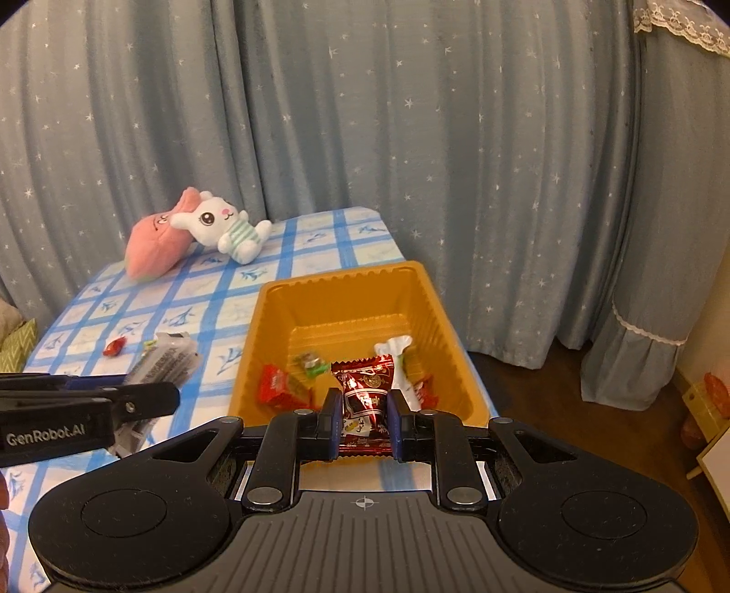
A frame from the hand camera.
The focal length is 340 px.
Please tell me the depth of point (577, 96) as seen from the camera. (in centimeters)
Approximately 68.2 centimeters.

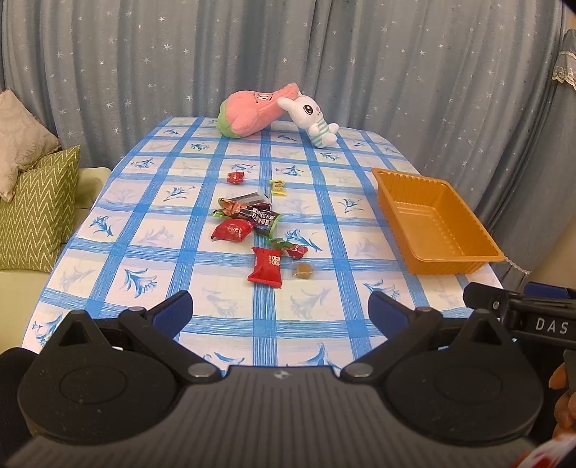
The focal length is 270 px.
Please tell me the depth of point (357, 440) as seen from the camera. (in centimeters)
Approximately 3.8 centimeters.

